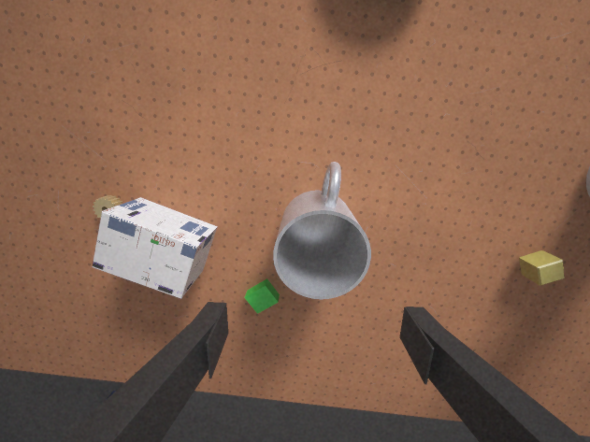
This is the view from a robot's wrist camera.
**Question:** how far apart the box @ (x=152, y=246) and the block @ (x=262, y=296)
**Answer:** 5 inches

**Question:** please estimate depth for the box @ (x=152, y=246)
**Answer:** 10 inches

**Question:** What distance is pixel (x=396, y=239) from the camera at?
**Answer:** 12 inches

